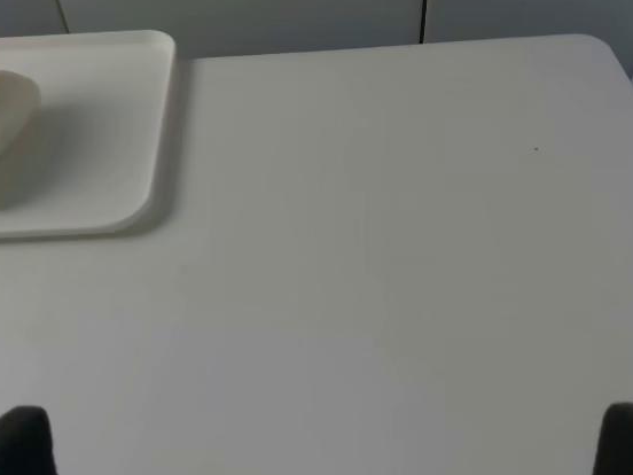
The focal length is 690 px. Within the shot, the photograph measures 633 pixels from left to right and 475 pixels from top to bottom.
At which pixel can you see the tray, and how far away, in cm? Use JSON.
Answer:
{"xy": [138, 201], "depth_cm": 51.8}

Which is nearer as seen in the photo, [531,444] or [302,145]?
[531,444]

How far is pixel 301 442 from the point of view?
384 mm

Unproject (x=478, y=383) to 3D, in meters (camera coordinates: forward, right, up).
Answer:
(0.406, 0.094, -0.085)

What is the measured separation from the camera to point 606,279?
45.6 cm

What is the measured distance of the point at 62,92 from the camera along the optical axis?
615 mm

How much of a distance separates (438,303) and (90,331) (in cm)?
22.4

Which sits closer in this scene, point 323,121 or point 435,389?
point 435,389

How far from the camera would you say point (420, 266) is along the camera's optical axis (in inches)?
18.41

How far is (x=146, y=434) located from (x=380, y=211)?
0.225 meters

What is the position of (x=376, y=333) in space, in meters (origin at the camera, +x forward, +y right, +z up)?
(0.432, 0.038, -0.060)

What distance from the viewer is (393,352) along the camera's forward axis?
0.422 meters

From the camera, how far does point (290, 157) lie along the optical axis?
1.798 ft

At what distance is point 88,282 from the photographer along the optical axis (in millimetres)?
467

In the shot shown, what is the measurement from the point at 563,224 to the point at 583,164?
6.7 centimetres

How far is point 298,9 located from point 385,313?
0.452 meters

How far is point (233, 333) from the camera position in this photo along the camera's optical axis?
435 millimetres
